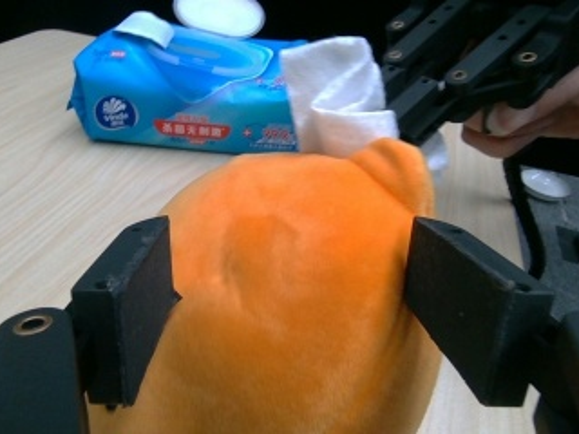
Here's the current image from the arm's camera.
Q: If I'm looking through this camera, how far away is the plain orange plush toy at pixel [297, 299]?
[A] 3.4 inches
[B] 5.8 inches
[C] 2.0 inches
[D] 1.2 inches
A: A
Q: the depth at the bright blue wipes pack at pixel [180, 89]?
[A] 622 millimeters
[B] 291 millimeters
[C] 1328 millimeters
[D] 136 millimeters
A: B
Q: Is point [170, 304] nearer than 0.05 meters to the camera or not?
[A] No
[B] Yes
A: A
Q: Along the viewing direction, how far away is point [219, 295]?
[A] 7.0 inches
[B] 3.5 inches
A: B
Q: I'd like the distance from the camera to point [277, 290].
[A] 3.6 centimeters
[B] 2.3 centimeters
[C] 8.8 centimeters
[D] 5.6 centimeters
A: C
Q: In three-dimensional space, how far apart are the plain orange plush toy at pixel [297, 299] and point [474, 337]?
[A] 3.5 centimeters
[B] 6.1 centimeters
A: A
